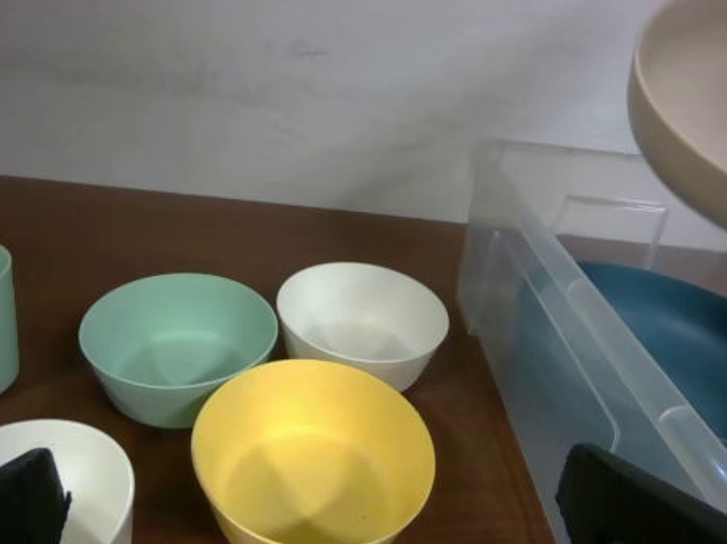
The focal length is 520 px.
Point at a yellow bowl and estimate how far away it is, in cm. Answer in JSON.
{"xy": [310, 438], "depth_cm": 30.7}
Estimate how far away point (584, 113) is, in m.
0.56
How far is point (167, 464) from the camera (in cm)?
29.2
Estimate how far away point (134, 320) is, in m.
0.36
